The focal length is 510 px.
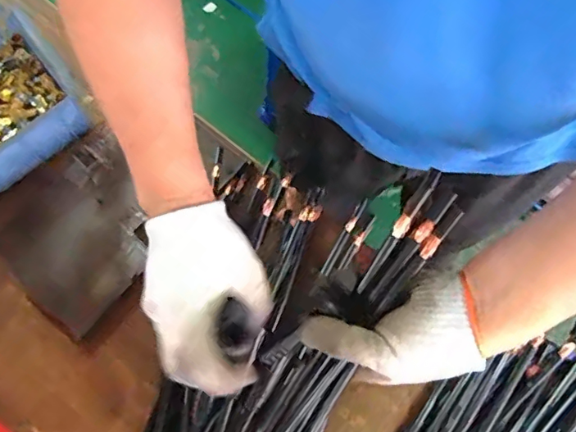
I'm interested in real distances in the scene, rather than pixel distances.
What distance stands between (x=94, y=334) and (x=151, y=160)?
1.015 feet

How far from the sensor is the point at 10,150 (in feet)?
1.996

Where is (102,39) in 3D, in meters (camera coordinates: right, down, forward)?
(-0.131, -0.123, 0.350)

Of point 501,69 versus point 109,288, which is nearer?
point 501,69

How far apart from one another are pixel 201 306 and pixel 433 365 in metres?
0.174

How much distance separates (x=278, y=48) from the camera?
1.539ft

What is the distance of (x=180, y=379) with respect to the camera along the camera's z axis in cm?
38.5

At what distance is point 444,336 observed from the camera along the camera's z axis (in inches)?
14.51

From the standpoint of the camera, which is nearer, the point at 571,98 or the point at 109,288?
the point at 571,98

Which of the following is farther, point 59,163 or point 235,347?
point 59,163

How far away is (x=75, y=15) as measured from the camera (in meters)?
0.356

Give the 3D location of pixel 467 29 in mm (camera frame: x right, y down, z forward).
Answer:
(107, -112, 310)

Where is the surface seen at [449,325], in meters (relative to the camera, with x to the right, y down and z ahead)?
(0.114, 0.078, 0.370)

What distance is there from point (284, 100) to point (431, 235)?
0.271 metres

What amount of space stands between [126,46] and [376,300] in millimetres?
265

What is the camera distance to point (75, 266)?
62.3 centimetres

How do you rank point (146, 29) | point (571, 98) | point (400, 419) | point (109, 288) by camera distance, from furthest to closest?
1. point (109, 288)
2. point (400, 419)
3. point (146, 29)
4. point (571, 98)

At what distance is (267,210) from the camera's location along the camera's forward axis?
0.571 m

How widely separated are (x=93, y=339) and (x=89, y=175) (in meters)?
0.208

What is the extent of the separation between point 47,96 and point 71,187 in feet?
0.420

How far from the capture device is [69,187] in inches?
25.92

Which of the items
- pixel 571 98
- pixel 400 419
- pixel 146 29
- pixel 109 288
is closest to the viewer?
pixel 571 98

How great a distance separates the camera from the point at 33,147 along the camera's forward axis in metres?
0.629
